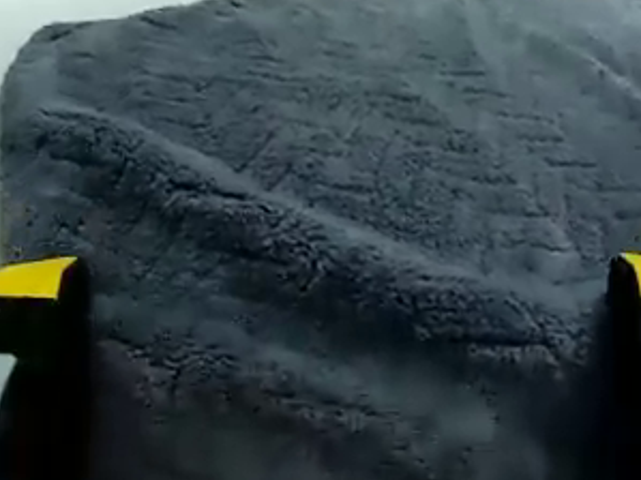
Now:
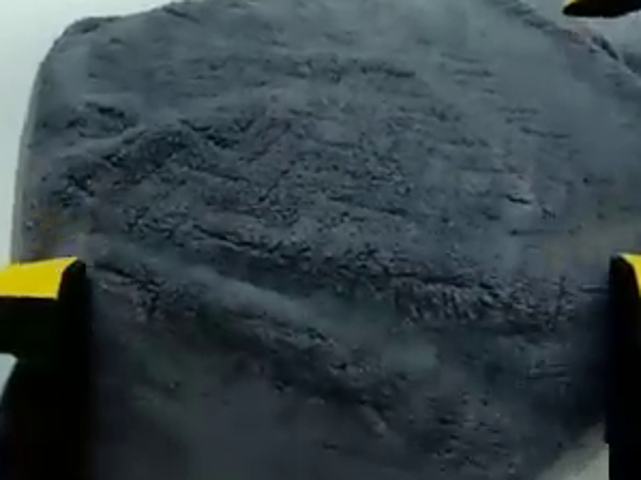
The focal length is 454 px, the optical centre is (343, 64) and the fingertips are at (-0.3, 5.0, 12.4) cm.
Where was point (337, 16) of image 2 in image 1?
[332, 25]
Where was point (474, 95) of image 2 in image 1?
[484, 116]
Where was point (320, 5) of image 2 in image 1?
[313, 12]
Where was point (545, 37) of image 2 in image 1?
[549, 50]
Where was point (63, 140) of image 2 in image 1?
[33, 165]
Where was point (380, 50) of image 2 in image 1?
[379, 64]
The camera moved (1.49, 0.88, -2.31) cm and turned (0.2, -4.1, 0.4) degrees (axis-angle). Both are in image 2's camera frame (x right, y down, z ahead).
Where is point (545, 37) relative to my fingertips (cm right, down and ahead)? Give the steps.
Match in image 1: (549, 50)
Lens distortion: significant, but it mostly cancels in the depth
Corrected for the turn = (549, 50) rotated by (-0.2, 4.1, -0.4) degrees = (589, 50)
Disparity in x = 589 − 545 = 44 px
Pixels from centre = 589 − 343 = 246 px
Depth = (focal length × move right − pixels from centre × move ahead) ÷ disparity = (454 × 1.49 − 246 × (-2.31)) ÷ 44 = (676.46 − (-568.26)) ÷ 44 = 1244.72 ÷ 44 = 28.3 cm
Right of the camera ≈ 13.5 cm
Down from the camera ≈ -1.8 cm
Offset = (right, down, depth) − fingertips = (13.5, -1.8, 28.3) − (-0.3, 5.0, 12.4) = (13.8, -6.8, 15.9) cm
Would closing now pinch that exact spot? no
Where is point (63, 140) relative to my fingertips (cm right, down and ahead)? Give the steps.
Match in image 1: (33, 165)
Lens distortion: too large to triangulate
Depth ≈ 17.0 cm
Right of the camera ≈ -12.3 cm
Down from the camera ≈ 3.3 cm
Offset = (right, down, depth) − fingertips = (-12.3, 3.3, 17.0) − (-0.3, 5.0, 12.4) = (-12.0, -1.7, 4.6) cm
Would closing now pinch that exact spot? no
